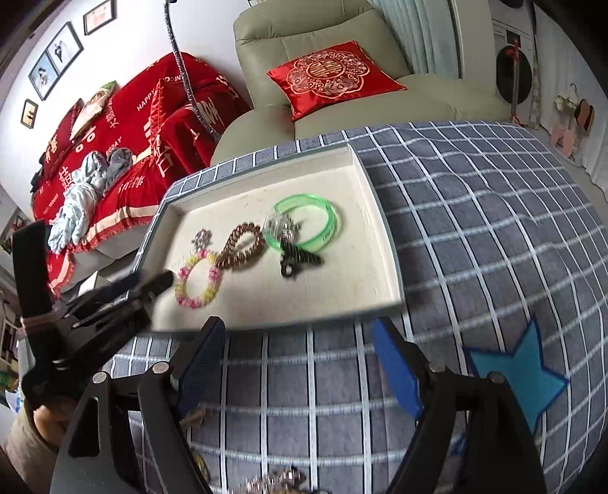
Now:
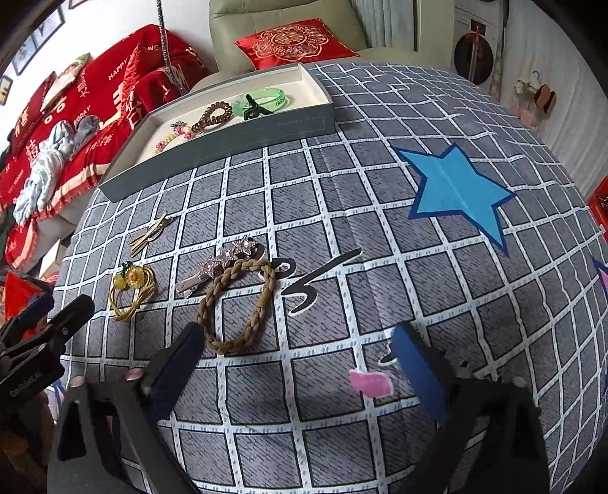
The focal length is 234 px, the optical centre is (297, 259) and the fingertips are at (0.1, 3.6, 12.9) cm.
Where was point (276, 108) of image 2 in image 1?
[323, 244]
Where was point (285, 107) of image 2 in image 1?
[334, 239]
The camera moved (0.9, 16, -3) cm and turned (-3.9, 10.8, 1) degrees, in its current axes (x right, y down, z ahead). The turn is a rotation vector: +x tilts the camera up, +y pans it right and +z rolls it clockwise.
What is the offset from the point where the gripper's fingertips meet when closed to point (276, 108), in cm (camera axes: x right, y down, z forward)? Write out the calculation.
Same point in image 1: (323, 244)
Lens distortion: too large to triangulate
Estimated depth: about 24.9 cm
Right of the camera: about -2.7 cm
Down from the camera: about -19.0 cm
Offset = (right, down, depth) - fingertips = (-2.7, -19.0, 24.9) - (0.1, 3.6, 12.9) = (-2.8, -22.6, 12.0) cm
Between the fingers? no
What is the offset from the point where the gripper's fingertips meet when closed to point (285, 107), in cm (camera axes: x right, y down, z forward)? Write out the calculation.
Same point in image 1: (334, 239)
Lens distortion: too large to triangulate
Estimated depth: about 25.4 cm
Right of the camera: about -1.6 cm
Down from the camera: about -19.5 cm
Offset = (right, down, depth) - fingertips = (-1.6, -19.5, 25.4) - (0.1, 3.6, 12.9) = (-1.7, -23.1, 12.5) cm
Between the fingers? no
